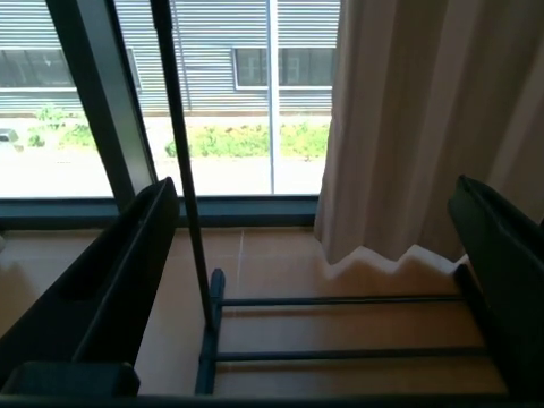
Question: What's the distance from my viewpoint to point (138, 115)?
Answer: Somewhere near 119.0 cm.

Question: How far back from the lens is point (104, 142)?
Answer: Somewhere near 103.9 cm.

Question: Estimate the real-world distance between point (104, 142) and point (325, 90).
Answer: Just about 72.2 cm.

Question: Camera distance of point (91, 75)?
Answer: 95.5 cm, roughly.

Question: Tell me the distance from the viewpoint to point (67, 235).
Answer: Its depth is about 156.3 cm.

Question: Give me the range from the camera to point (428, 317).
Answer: 118.1 cm.

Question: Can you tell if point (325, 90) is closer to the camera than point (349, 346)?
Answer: No.

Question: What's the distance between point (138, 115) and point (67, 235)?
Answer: 69.7 cm or so.

